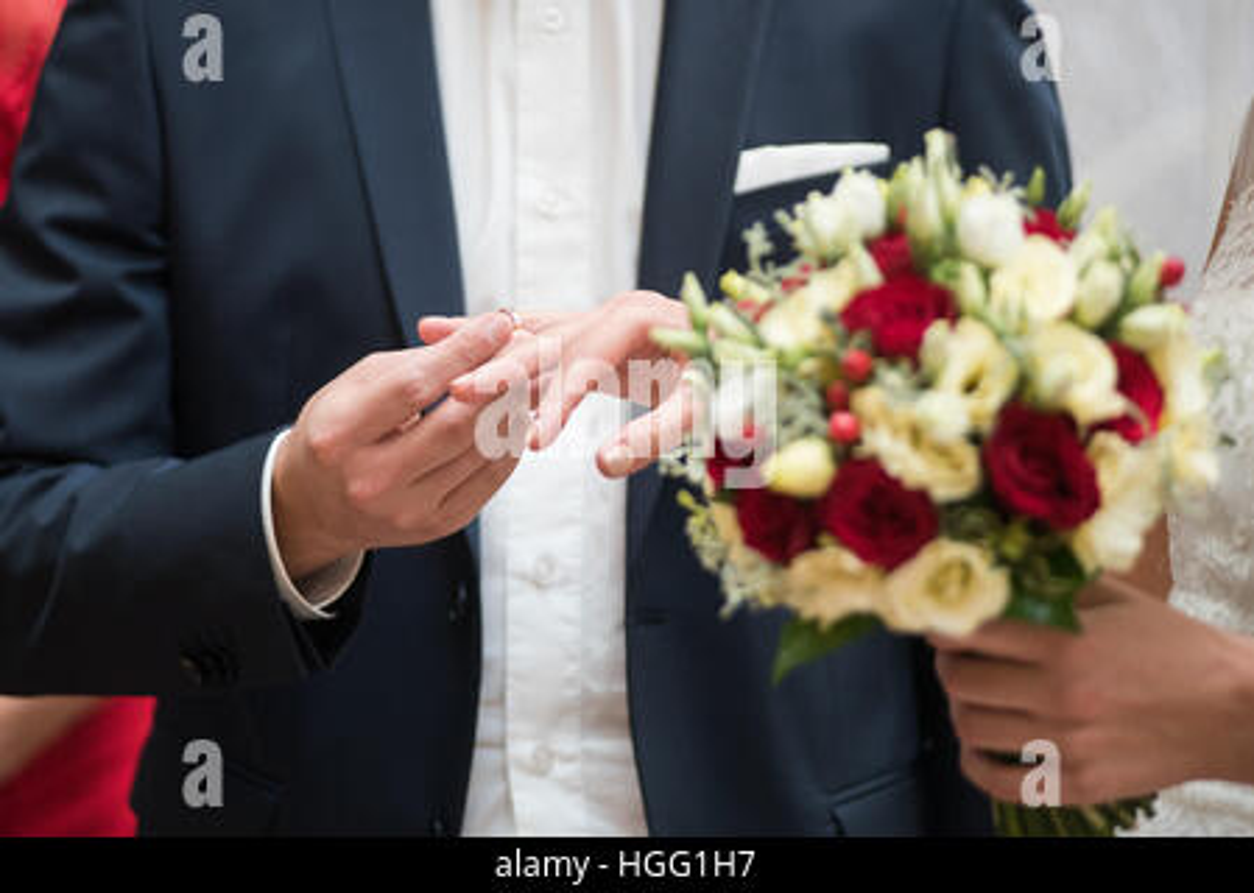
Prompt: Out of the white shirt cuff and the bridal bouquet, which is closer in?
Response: The bridal bouquet

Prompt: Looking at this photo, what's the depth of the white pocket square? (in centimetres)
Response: 117.8 centimeters

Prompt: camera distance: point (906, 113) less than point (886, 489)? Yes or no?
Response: No

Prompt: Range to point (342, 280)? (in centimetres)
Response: 118.4 centimeters

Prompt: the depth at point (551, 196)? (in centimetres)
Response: 120.9 centimeters

